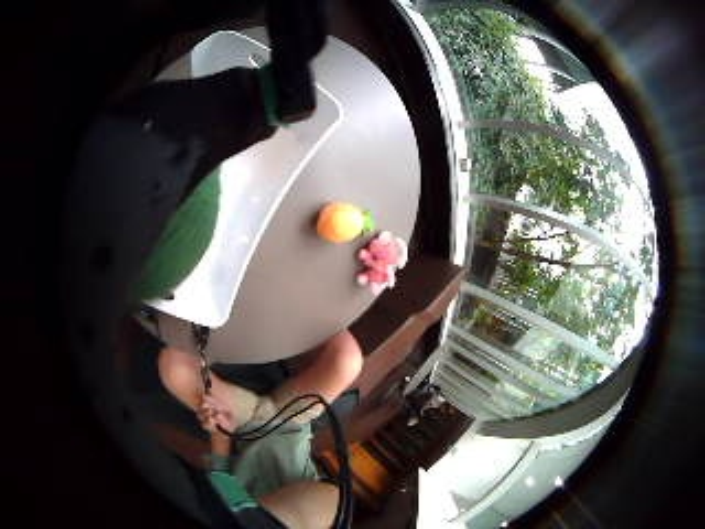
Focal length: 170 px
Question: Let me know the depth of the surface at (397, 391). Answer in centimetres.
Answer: 311.4 cm

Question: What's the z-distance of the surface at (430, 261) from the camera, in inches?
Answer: 57.2 in

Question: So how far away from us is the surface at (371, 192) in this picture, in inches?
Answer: 17.4 in

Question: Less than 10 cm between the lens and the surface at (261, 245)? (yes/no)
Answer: no

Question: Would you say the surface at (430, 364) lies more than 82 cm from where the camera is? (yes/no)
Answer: yes

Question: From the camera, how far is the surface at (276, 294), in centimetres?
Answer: 36.7 cm

